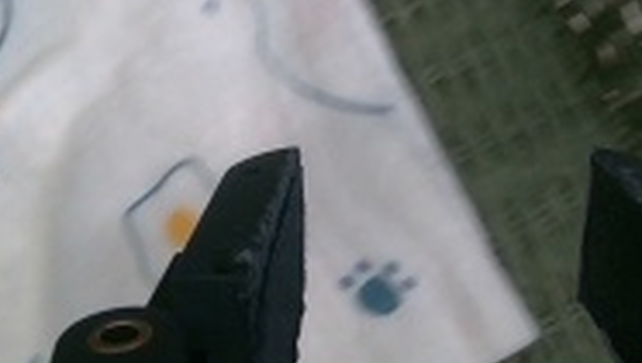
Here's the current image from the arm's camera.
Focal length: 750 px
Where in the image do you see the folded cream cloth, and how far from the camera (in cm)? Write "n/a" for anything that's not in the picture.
81,126, 19.2cm
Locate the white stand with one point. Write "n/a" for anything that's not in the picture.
n/a
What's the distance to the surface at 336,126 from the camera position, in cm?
19.9
